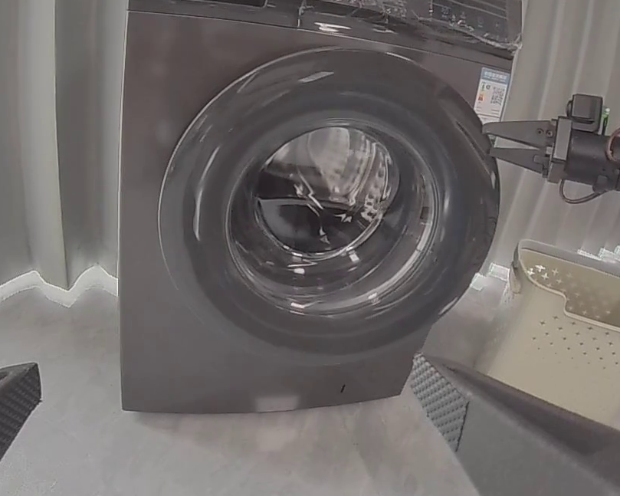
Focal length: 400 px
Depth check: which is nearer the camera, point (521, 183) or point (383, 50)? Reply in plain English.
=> Between point (383, 50) and point (521, 183), the nearer to the camera turns out to be point (383, 50).
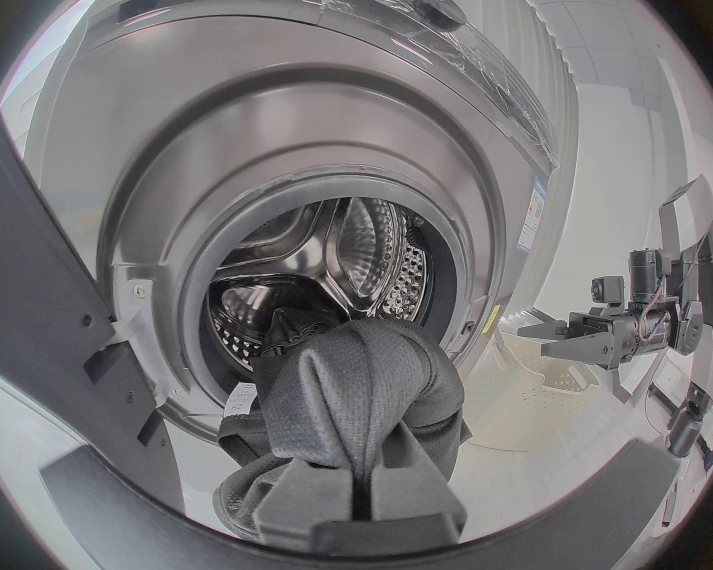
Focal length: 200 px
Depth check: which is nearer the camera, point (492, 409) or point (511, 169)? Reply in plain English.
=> Between point (511, 169) and point (492, 409), the nearer to the camera turns out to be point (511, 169).
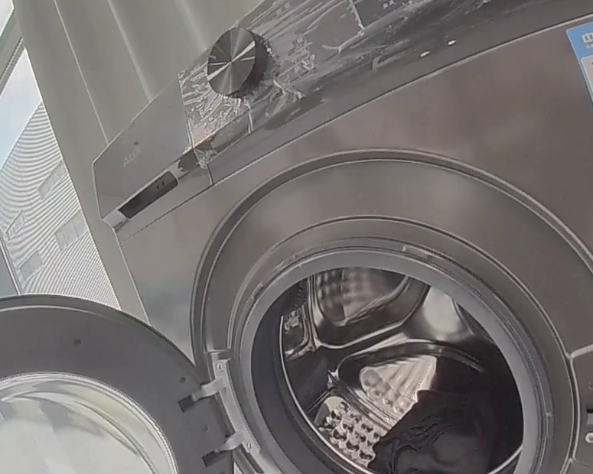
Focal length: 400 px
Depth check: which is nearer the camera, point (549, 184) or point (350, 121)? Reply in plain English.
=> Between point (350, 121) and point (549, 184), the nearer to the camera turns out to be point (549, 184).
